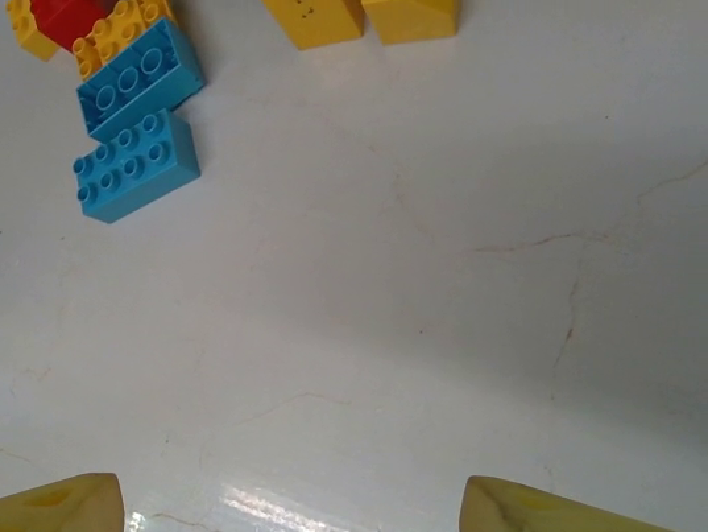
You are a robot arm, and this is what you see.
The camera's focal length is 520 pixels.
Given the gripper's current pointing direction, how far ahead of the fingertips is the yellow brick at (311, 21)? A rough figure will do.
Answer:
Around 18 centimetres.
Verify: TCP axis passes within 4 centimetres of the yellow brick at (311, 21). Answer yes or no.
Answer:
No.
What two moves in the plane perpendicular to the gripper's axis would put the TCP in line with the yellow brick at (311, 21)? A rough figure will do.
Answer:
Right: 1 centimetre; up: 9 centimetres.
